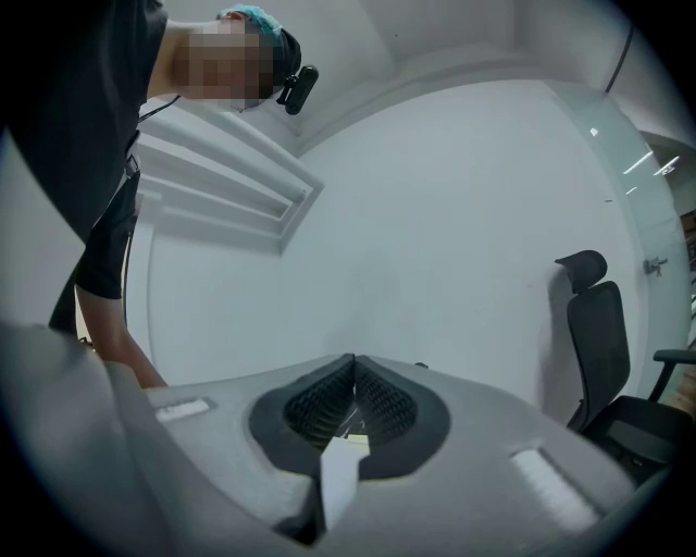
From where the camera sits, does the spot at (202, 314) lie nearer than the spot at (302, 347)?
yes
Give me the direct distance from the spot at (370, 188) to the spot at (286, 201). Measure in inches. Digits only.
32.2
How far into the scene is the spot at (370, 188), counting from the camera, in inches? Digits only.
40.1
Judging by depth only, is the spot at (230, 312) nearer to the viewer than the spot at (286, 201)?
yes
